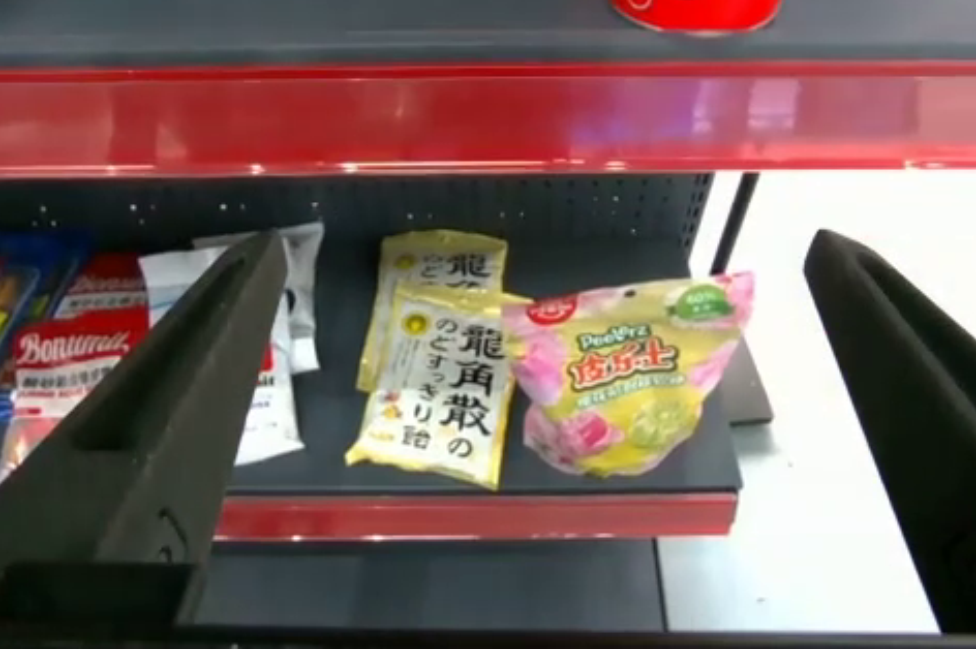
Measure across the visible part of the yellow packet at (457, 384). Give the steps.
Actual span: about 12.1 cm
Opposite edges: (381, 371), (512, 394)
Span in pixels = sqrt((512 - 381)^2 + (394 - 371)^2) = 133 px
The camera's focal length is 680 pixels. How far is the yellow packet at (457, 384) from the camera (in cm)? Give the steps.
Distance = focal length * actual span / span in pixels = 680 * 12.1 / 133 = 61.9 cm
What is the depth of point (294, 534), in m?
0.595
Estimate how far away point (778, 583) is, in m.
1.001
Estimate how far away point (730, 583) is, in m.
0.997
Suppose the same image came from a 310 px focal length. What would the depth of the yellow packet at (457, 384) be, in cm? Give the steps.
Distance = focal length * actual span / span in pixels = 310 * 12.1 / 133 = 28.2 cm
